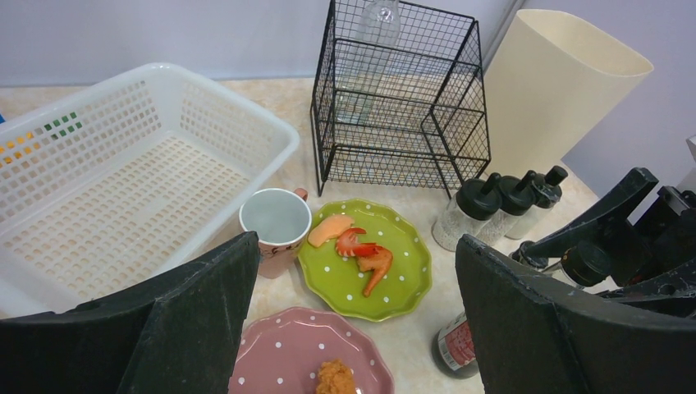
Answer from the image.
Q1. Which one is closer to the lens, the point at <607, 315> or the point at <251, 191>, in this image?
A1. the point at <607, 315>

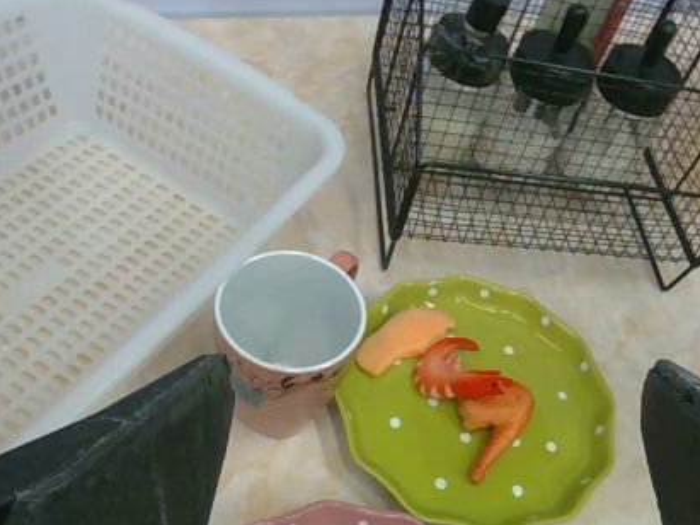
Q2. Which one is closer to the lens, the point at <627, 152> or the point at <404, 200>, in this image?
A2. the point at <404, 200>

